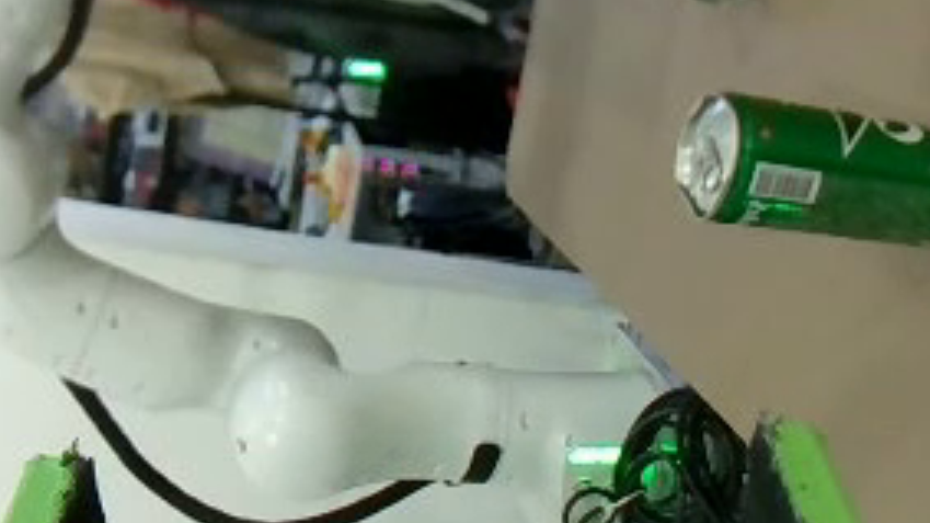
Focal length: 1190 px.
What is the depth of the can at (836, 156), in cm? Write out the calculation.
True size ≈ 4.6 cm
Edges: (828, 232), (842, 114)
Size in the image = sqrt((842 - 828)^2 + (232 - 114)^2) = 119 px
Depth = focal length * true size / size in the image = 1190 * 4.6 / 119 = 46.0 cm
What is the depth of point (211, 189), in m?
3.57
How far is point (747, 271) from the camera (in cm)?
66.4
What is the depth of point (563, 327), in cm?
193.5
